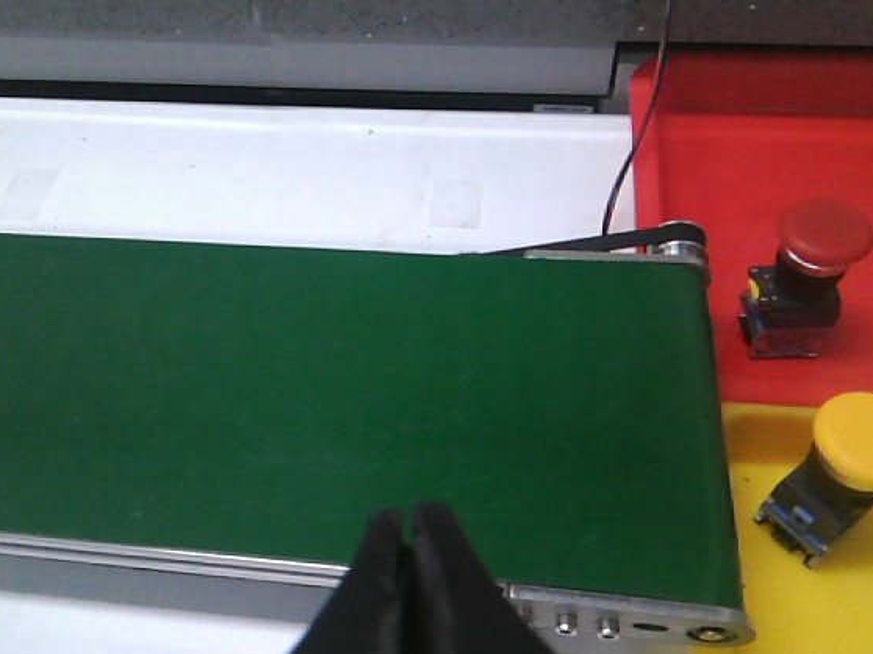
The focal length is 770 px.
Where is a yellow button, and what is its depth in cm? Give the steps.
Position in the image: (862, 426)
Endpoints: (861, 391), (861, 490)
Size in the image = 490 - 391 = 99 px
Physical size ≈ 3.6 cm
Depth = focal length · physical size / size in the image = 770 · 3.6 / 99 = 28.0 cm
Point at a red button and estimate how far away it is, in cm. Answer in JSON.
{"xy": [823, 230], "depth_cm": 32.9}
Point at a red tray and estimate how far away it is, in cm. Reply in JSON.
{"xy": [758, 132], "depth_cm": 47.8}
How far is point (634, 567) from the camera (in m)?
0.26
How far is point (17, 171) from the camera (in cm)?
52.0
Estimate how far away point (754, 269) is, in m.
0.36
